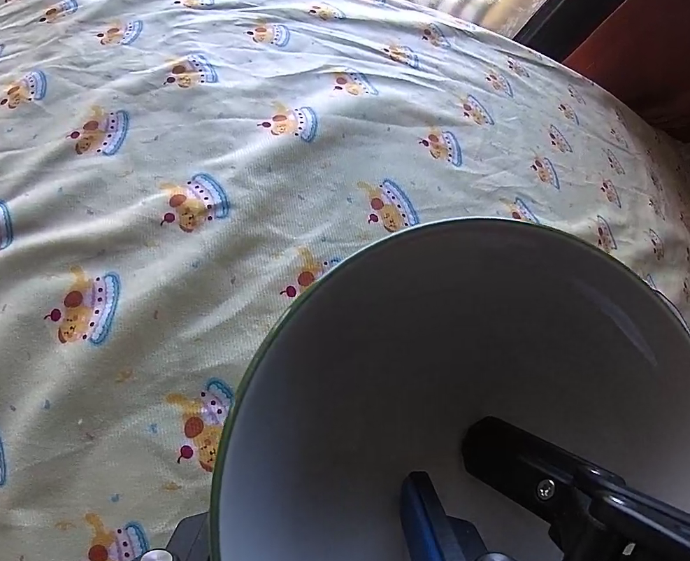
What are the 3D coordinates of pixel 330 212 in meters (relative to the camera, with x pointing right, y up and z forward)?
(-0.008, 0.039, 0.243)

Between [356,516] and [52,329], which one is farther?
[52,329]

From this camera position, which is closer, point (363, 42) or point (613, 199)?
point (363, 42)

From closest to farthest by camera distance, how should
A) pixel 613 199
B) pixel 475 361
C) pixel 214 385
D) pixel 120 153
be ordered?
pixel 475 361, pixel 214 385, pixel 120 153, pixel 613 199

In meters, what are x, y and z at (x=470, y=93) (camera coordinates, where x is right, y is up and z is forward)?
(0.114, 0.178, 0.363)

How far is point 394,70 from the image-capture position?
1.091 ft

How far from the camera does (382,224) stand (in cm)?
25.4

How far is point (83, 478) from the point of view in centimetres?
14.2

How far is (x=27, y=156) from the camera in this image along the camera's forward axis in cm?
19.1

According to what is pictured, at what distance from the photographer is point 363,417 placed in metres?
0.107

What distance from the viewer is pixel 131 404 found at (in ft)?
0.536

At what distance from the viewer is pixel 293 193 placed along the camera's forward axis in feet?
0.781

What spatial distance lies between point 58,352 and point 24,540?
0.282 feet

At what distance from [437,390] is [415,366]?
12mm

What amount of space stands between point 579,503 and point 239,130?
0.248m

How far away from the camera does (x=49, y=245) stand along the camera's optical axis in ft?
0.579

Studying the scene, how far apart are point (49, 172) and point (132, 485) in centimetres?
17.1

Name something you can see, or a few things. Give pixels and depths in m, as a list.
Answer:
- white bowl [463,410]: 0.122 m
